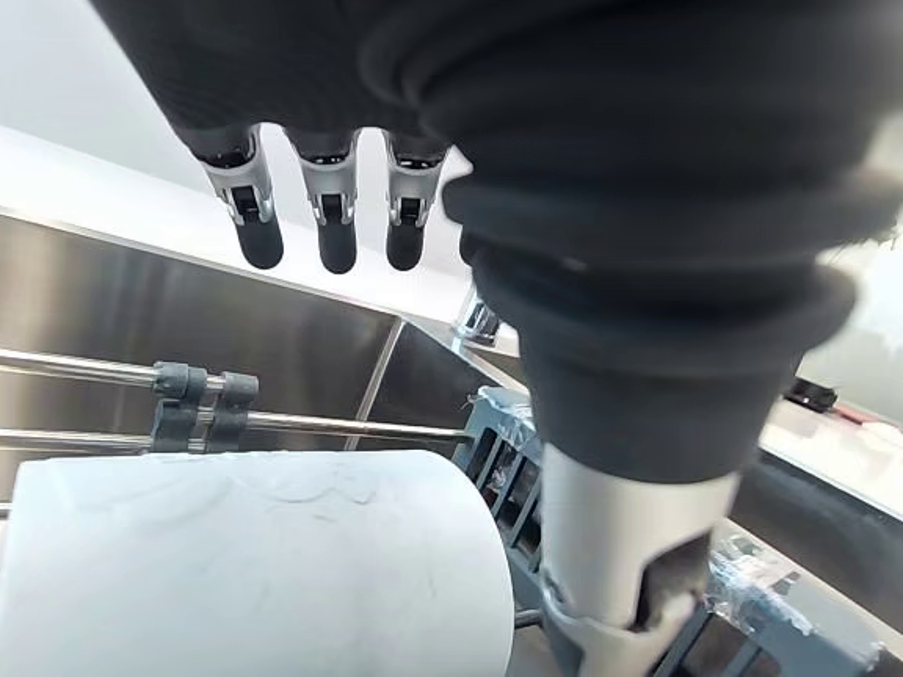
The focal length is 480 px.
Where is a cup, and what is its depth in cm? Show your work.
Position in the image: (253, 560)
Endpoints: (2, 564), (507, 564)
Span in the image = 507 − 2 = 505 px
Real span ≈ 10.9 cm
Distance from the camera = focal length × real span ÷ span in the image = 480 × 10.9 ÷ 505 = 10.4 cm
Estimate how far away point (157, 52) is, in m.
0.08
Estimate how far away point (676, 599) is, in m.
0.10
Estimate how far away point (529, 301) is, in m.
0.07
